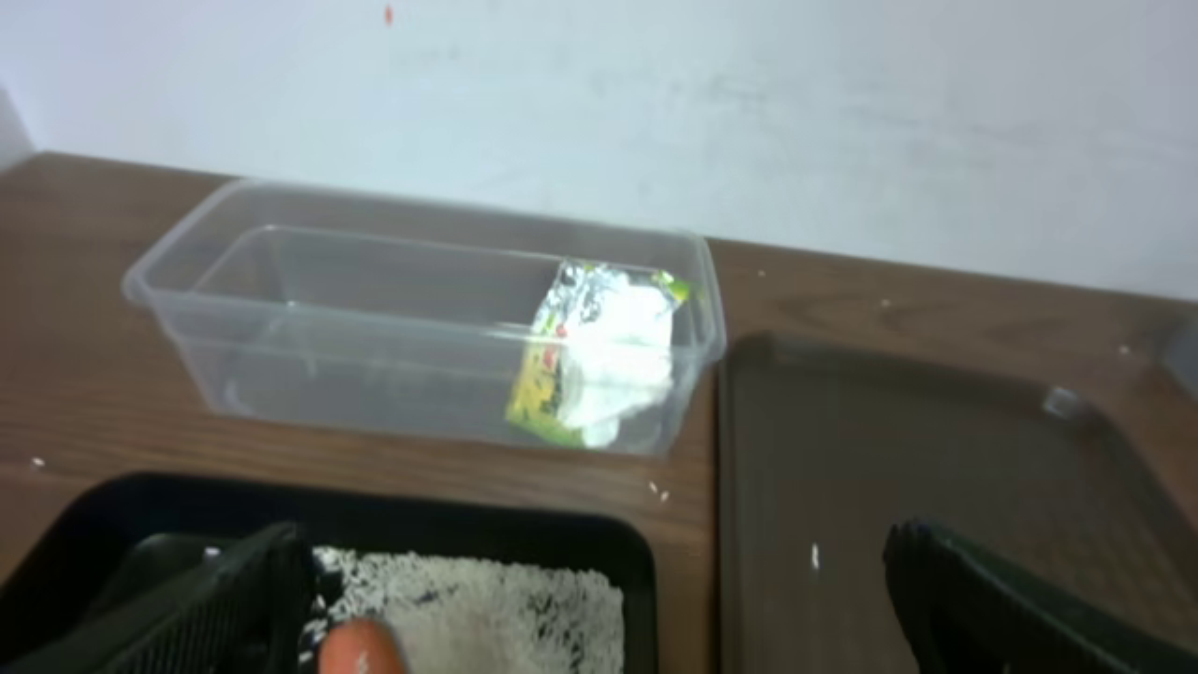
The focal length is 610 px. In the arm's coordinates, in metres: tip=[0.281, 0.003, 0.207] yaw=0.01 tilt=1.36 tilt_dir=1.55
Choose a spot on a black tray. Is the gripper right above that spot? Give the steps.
Black tray: at (131, 534)
Where the gripper would land: below the picture
Error right in the picture: about -0.206 m
Error up in the picture: about 0.118 m
Picture right, in the arm's axes = (cos(yaw), sin(yaw)) = (cos(0.01), sin(0.01)) = (1.000, 0.010)
Picture up, in the arm's axes = (-sin(yaw), cos(yaw)) = (-0.010, 1.000)
Move = error right * picture right + error up * picture up = -0.206 * (1.000, 0.010) + 0.118 * (-0.010, 1.000) = (-0.207, 0.116) m
Goal = tip + move = (0.281, 0.003) + (-0.207, 0.116) = (0.074, 0.119) m
Distance to move = sqrt((-0.207)^2 + 0.116^2) = 0.237 m
Lined up (within 0.02 m)? 0.237 >= 0.02, so no
